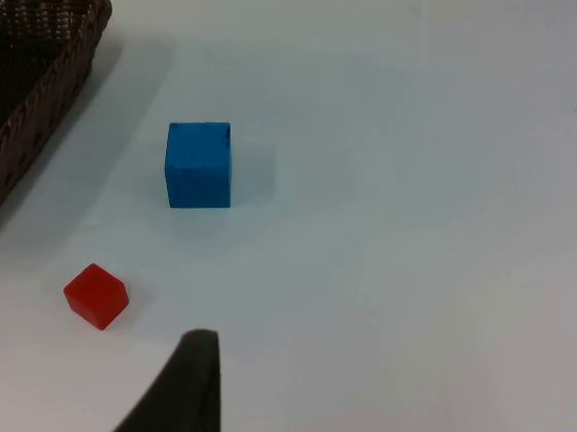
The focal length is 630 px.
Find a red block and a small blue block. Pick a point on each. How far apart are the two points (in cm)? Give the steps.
Red block: at (97, 297), depth ≈ 42.5 cm
Small blue block: at (198, 156), depth ≈ 47.5 cm
Offset across the image ≈ 11.8 cm
Depth offset = 47.5 - 42.5 = 5.0 cm
Straight-line distance = sqrt(offset across the image^2 + depth offset^2) = sqrt(11.8^2 + 5.0^2) = 12.8 cm
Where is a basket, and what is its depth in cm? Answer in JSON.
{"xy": [7, 45], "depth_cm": 63.0}
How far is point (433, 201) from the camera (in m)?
0.513
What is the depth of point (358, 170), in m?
0.536
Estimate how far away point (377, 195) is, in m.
0.517
